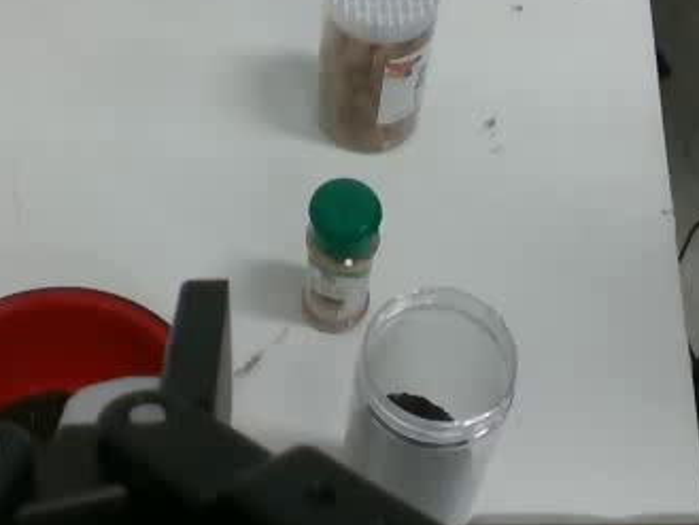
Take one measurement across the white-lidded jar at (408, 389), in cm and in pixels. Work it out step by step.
Actual size ≈ 5.9 cm
Endpoints: (358, 370), (501, 425)
Apparent size = √((501 - 358)² + (425 - 370)²) = 153 px
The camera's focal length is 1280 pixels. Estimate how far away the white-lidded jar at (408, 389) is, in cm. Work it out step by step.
Depth = focal length × actual size / apparent size = 1280 × 5.9 / 153 = 49.4 cm
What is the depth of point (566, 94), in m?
0.807
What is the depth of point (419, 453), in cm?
50.7
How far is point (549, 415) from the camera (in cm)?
68.3
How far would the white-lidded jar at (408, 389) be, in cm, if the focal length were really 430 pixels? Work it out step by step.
Depth = focal length × actual size / apparent size = 430 × 5.9 / 153 = 16.6 cm
